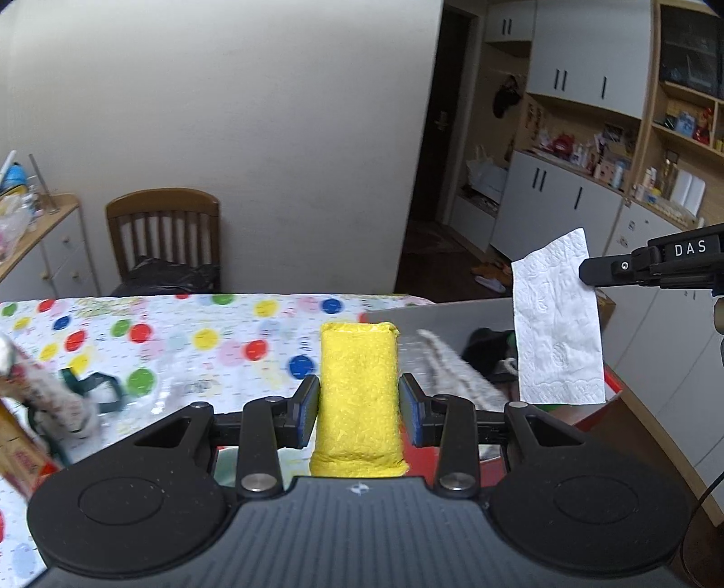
camera to the spot at 546,179 distance pls
In centimetres, please.
Answer: 180.8 centimeters
Depth to the spot at 466,45, please. In centimetres, please.
Answer: 217.1 centimeters
How much distance separates the camera from the spot at 114,294? In centimetres, please.
Answer: 85.6 centimeters
Say the depth of the spot at 250,439. In centimetres, please.
Answer: 7.4 centimeters
How far does the camera sit from the spot at 205,165? In centimetres, please.
Answer: 95.1 centimeters
Tell me how far into the scene the spot at 360,452 sits, measured from the camera. In centimetres, please.
Answer: 11.7 centimeters
Quick one: depth of the spot at 302,218? In centimetres, please.
Answer: 116.5 centimeters
